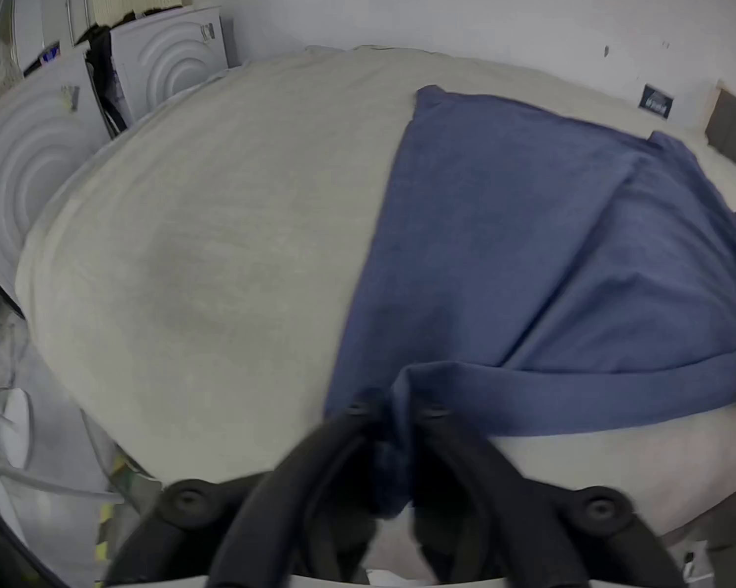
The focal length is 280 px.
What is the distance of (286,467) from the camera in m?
0.062

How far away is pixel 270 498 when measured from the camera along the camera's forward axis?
50 mm

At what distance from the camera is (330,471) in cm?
6.3

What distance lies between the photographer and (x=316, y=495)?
54 mm

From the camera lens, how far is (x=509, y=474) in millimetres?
55

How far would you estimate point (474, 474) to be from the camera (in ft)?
0.187

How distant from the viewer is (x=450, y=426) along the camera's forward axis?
0.262ft

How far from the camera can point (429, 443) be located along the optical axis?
2.99 inches

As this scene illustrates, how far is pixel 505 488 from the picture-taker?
5.0 cm
